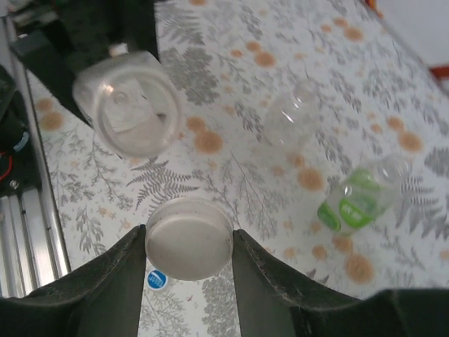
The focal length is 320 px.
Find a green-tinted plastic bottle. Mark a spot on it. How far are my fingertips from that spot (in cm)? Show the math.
Where the fingertips would meet: pixel (188, 235), depth ≈ 14.9 cm
Green-tinted plastic bottle: pixel (368, 191), depth ≈ 36.1 cm
Ahead = object depth − fingertip depth = 36.1 − 14.9 = 21.2 cm
Right of the fingertips ≈ 20.1 cm
Down from the fingertips ≈ -2.2 cm
Straight-line distance = √(ahead² + right² + down²) = √(21.2² + 20.1² + (-2.2)²) = 29.3 cm
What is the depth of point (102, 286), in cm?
8.1
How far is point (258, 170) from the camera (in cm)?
50.5
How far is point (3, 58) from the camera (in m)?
0.60
